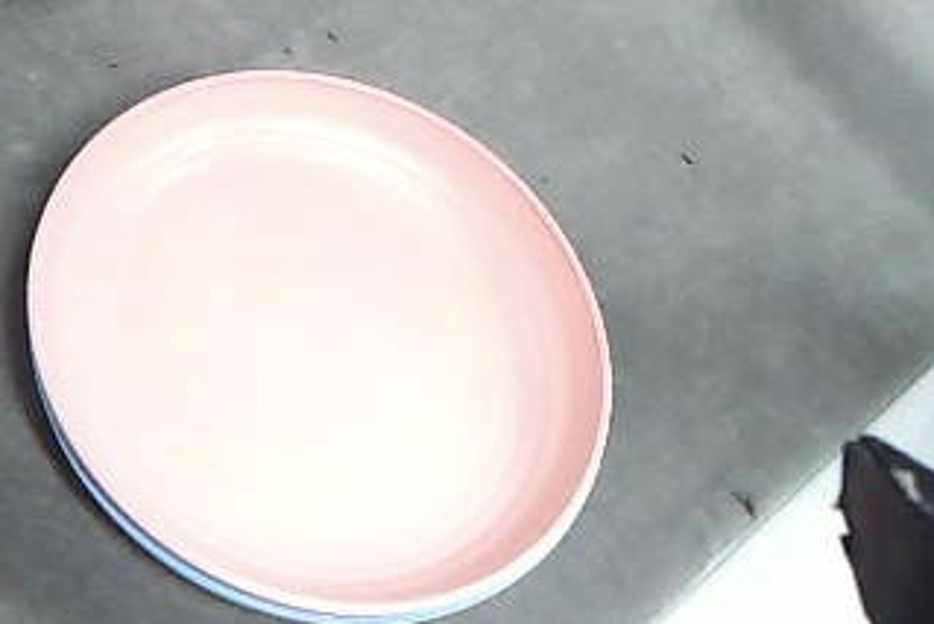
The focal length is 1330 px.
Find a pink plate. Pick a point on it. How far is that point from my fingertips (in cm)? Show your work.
Where the fingertips would meet: pixel (384, 484), depth ≈ 12.3 cm
Pink plate: pixel (323, 355), depth ≈ 45.9 cm
Ahead = object depth − fingertip depth = 45.9 − 12.3 = 33.6 cm
Right of the fingertips ≈ -1.8 cm
Down from the fingertips ≈ 3.7 cm
Distance = √(ahead² + right² + down²) = √(33.6² + (-1.8)² + 3.7²) = 33.9 cm
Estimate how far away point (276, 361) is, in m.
0.453
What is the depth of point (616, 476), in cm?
48.0
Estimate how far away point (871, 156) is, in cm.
62.9
